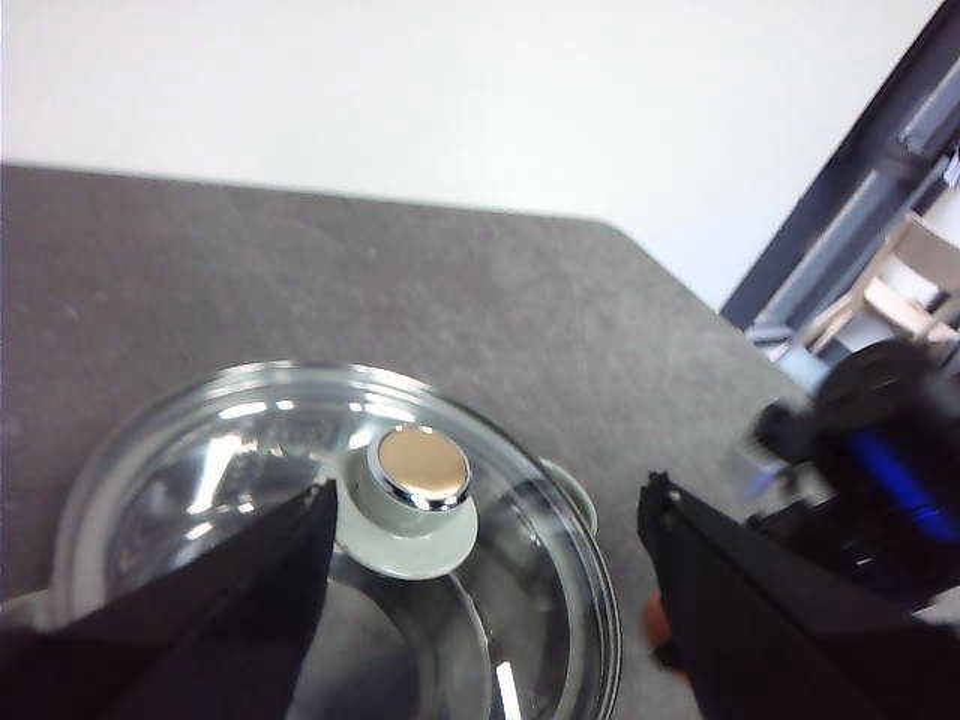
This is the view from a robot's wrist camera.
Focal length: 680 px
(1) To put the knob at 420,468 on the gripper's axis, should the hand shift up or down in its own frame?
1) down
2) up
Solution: 1) down
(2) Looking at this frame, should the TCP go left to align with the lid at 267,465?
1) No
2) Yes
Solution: 2) Yes
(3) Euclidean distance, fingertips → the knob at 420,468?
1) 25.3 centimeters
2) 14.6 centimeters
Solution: 2) 14.6 centimeters
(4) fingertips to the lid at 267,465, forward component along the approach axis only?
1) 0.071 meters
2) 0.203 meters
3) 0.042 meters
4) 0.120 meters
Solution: 2) 0.203 meters
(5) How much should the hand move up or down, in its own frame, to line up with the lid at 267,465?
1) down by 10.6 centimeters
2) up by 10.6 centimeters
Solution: 1) down by 10.6 centimeters
